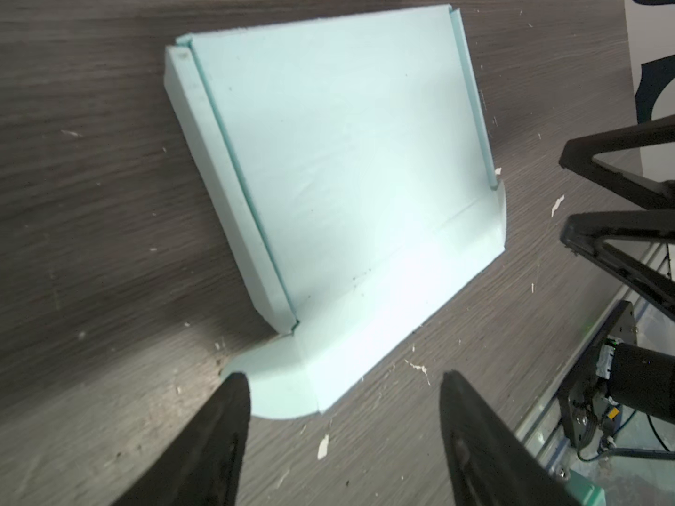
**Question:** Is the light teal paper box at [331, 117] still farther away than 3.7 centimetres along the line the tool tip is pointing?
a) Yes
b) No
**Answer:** a

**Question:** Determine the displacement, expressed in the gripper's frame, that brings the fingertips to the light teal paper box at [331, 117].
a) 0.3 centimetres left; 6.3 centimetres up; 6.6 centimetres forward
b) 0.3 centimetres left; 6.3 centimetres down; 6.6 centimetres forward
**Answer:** a

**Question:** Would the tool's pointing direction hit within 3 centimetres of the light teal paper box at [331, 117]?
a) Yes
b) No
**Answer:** b

